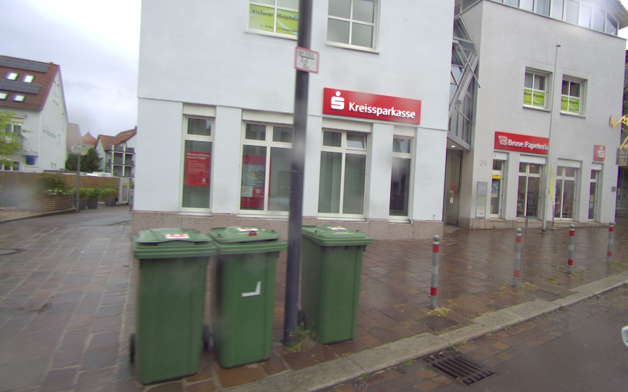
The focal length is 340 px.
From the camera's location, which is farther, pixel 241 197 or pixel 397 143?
pixel 397 143

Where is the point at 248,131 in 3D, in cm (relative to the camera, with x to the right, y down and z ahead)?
(-179, -168, 912)

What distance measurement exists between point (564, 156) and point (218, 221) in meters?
15.1

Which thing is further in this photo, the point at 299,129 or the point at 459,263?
the point at 459,263

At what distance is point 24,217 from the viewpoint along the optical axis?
36.9ft

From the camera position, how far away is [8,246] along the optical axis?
669 cm

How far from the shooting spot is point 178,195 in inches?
332

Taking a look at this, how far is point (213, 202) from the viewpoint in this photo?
334 inches

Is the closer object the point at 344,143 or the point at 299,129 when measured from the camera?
the point at 299,129

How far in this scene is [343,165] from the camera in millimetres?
9828

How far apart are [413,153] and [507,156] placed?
6.54m

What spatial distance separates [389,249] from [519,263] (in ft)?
14.9

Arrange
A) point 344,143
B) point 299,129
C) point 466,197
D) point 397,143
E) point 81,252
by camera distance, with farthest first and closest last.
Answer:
point 466,197, point 397,143, point 344,143, point 81,252, point 299,129

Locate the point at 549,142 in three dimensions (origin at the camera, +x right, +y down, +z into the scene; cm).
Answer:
(1013, -220, 1467)

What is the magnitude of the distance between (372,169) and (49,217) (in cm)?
1130

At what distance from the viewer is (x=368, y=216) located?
9.57 metres

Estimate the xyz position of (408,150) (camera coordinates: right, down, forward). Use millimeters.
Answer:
(2784, -1285, 9971)

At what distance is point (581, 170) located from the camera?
1533 cm

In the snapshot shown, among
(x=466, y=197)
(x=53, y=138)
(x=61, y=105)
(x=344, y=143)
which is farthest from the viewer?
(x=61, y=105)

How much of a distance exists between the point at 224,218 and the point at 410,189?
5329 mm

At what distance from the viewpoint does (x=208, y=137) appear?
864 cm

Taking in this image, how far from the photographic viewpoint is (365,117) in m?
9.39

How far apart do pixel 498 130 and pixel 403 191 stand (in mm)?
6259
